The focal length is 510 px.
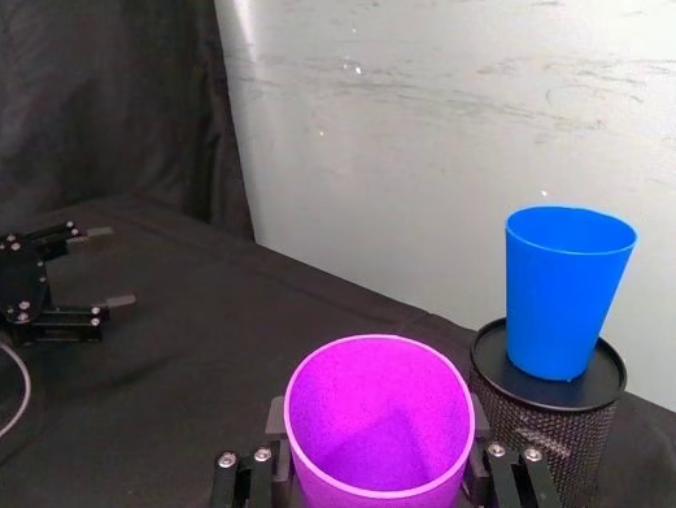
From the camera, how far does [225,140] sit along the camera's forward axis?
0.992 metres

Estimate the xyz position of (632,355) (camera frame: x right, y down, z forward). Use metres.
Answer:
(0.409, 0.141, 0.706)

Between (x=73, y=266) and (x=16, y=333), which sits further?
(x=73, y=266)

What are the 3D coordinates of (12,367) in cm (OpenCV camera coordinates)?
(-28.9, 10.0, 45.2)

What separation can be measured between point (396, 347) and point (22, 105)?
790 mm

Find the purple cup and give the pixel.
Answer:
[374,393]

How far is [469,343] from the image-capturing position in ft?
1.507

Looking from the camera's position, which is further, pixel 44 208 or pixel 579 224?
pixel 44 208

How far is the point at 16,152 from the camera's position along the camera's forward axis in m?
0.749

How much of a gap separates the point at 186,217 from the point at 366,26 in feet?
1.326

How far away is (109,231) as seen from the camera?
410 millimetres

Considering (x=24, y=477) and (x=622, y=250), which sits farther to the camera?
(x=24, y=477)

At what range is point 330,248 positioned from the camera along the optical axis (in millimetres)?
1033

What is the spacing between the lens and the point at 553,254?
242 millimetres

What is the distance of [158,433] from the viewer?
15.07 inches

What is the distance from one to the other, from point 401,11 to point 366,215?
347 millimetres

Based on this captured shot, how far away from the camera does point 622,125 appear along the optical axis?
1.995 feet

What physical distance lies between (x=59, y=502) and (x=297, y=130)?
0.756m

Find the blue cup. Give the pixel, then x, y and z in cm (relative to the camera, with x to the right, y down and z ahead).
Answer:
(567, 291), at (11.2, 1.8, 24.8)
